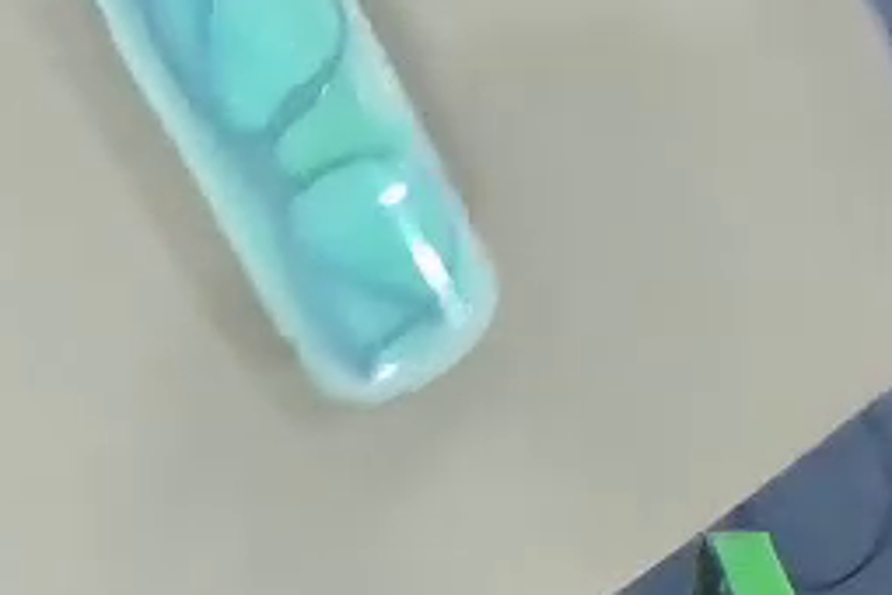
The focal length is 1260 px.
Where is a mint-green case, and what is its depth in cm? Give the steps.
Position in the image: (236, 22)
Edges: (195, 177), (392, 72)
Size in pixels = sqrt((392 - 195)**2 + (177 - 72)**2) = 223 px
Real size ~ 6.0 cm
Depth = focal length * real size / size in pixels = 1260 * 6.0 / 223 = 33.9 cm
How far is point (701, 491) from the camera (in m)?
0.437
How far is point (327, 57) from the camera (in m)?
0.331
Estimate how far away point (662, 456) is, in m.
0.428
